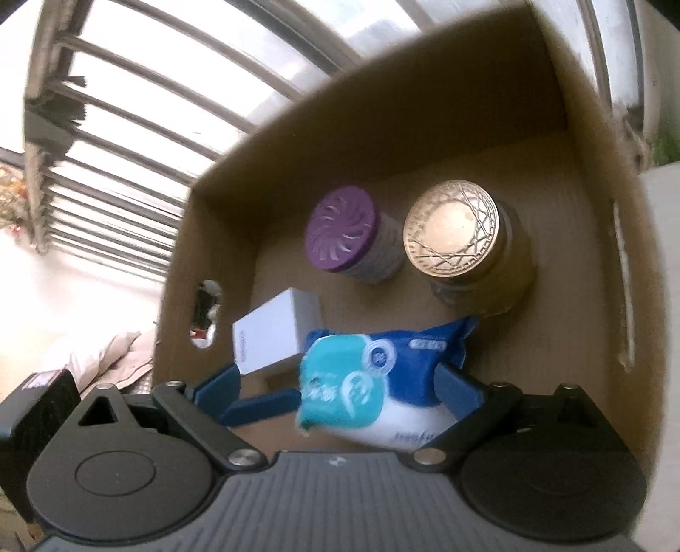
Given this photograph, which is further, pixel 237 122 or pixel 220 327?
pixel 237 122

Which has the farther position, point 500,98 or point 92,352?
point 92,352

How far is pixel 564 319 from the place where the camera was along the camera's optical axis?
15.6 cm

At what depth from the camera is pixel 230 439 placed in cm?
6.2

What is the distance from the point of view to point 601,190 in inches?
4.65

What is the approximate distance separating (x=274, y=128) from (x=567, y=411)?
24.5 cm

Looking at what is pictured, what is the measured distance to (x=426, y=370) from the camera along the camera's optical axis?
155 mm

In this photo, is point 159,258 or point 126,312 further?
point 126,312

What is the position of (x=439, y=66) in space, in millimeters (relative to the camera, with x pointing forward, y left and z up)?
(145, -60, 132)

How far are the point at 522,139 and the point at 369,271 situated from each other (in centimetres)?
15.5

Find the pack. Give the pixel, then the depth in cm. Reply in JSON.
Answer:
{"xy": [383, 382], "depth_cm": 16.6}

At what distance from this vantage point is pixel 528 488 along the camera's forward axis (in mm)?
41

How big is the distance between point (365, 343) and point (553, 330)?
0.118 m

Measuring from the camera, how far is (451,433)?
0.064 meters

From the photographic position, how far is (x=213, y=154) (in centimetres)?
57.7

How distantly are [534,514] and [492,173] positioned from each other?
223 mm

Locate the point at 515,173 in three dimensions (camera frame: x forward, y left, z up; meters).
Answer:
(0.190, -0.127, 0.083)

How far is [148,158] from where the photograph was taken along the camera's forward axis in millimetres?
570
